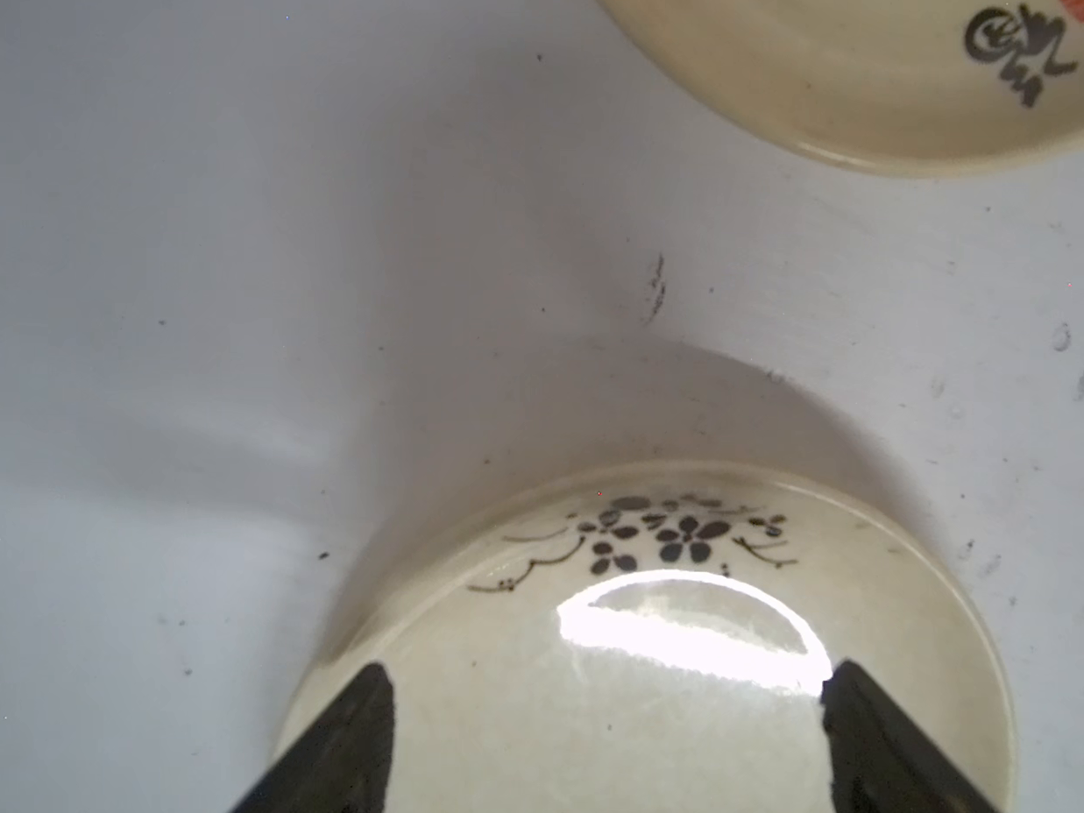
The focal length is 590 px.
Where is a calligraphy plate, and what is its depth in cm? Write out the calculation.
Position in the image: (618, 635)
Opposite edges: (305, 677), (1002, 677)
Apparent size = 1002 - 305 = 697 px
Actual size ≈ 15.3 cm
Depth = focal length · actual size / apparent size = 590 · 15.3 / 697 = 13.0 cm
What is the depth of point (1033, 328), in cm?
12.4
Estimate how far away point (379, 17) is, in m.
0.100
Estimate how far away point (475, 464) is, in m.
0.117
